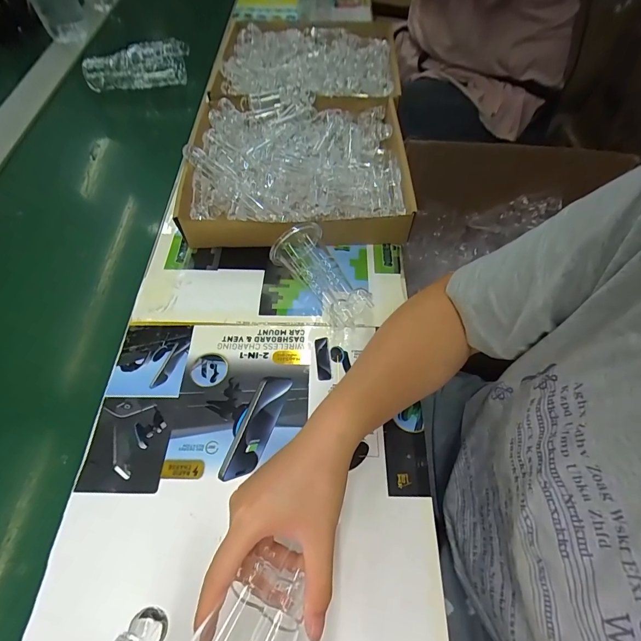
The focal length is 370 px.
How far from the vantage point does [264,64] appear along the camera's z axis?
0.664m

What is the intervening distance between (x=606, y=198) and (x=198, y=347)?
395mm

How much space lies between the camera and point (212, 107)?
0.600 m

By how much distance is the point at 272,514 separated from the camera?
240 millimetres

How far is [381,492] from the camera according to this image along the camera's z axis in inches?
13.63

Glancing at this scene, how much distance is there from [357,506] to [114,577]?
8.50 inches

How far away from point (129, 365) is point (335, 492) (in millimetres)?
288

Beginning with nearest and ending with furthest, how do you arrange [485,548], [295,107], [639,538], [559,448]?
[639,538] < [559,448] < [485,548] < [295,107]

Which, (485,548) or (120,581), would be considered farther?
(485,548)

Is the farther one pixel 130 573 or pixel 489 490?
pixel 489 490

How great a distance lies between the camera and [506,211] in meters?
0.822

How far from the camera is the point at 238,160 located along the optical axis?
47.4cm

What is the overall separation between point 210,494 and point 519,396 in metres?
0.298

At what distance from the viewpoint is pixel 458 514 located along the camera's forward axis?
1.347ft

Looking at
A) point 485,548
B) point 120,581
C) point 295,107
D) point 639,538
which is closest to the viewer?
point 639,538

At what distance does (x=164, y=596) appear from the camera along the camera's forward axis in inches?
12.05

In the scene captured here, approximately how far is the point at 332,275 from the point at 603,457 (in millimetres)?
299

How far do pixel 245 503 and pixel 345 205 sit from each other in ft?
1.139

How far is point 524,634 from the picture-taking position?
286mm

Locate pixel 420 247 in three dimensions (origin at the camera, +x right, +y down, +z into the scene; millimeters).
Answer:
(213, -155, 794)

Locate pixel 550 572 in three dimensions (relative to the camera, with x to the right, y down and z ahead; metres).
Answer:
(0.159, 0.175, 0.257)

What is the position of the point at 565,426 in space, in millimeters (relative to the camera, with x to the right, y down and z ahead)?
(175, 76, 266)

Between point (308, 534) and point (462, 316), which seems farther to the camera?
point (462, 316)
